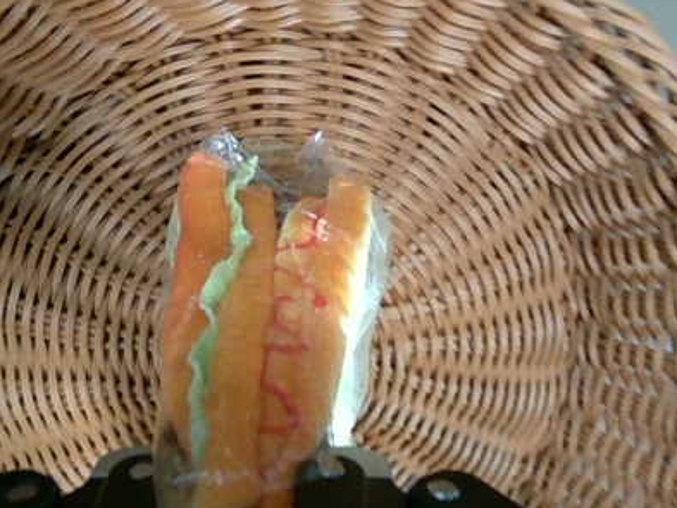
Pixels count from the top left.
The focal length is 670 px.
- distance between the basket at pixel column 526, row 130 and the sandwich at pixel column 269, row 336 (meters): 0.13
- the basket at pixel column 526, row 130 camera range (meters): 0.23
- camera depth of the sandwich at pixel column 269, row 336 (meters): 0.13
- the spot at column 562, row 23 z distance from camera (meters): 0.18
- the spot at column 595, row 314 depth value (meters): 0.25
